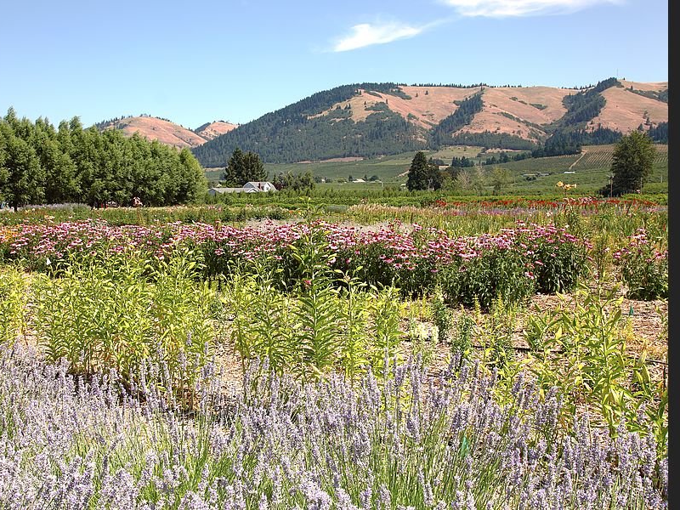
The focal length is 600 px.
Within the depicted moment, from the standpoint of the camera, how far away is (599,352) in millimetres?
3907

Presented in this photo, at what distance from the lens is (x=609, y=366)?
3770 mm

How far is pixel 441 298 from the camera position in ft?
23.3

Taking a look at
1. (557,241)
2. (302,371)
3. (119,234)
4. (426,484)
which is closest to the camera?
(426,484)

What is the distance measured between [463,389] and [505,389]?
728mm

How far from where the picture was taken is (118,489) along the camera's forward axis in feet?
6.49

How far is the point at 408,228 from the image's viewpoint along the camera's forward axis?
17551 mm

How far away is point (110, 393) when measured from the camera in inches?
132

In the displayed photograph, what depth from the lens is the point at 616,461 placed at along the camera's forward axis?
11.0 ft

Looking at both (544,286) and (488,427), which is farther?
(544,286)

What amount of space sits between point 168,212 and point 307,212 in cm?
2186

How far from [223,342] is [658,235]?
9.11 m

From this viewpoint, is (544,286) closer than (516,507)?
No

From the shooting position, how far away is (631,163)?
55.7 meters

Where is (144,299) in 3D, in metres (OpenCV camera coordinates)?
(-1.84, 0.42, 5.60)

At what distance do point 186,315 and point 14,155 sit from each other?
112 feet

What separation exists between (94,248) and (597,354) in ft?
29.6

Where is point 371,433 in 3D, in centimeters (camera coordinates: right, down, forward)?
(14, 82, 275)

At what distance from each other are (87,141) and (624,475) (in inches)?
1634

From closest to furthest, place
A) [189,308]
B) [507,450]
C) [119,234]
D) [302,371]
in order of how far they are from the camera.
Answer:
[507,450], [302,371], [189,308], [119,234]

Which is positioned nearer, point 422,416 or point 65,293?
point 422,416

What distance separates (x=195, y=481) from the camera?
258 cm

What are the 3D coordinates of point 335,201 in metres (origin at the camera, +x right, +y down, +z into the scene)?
(-0.32, -3.57, 40.22)
